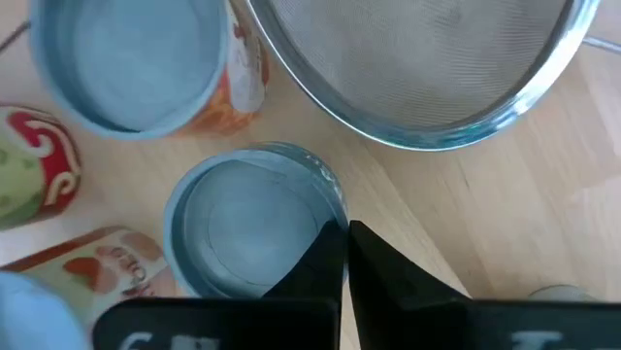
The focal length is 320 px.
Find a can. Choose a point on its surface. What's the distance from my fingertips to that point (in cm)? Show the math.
Where the fingertips would meet: at (342, 233), depth ≈ 11.0 cm
Can: at (40, 159), depth ≈ 14.5 cm
Forward = object depth - fingertip depth = 14.5 - 11.0 = 3.5 cm
Right of the fingertips ≈ -13.8 cm
Down from the fingertips ≈ -2.8 cm
Straight-line distance = sqrt(forward^2 + right^2 + down^2) = sqrt(3.5^2 + (-13.8)^2 + (-2.8)^2) = 14.5 cm
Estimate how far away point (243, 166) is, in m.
0.109
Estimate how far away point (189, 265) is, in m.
0.112
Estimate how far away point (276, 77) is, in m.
0.162
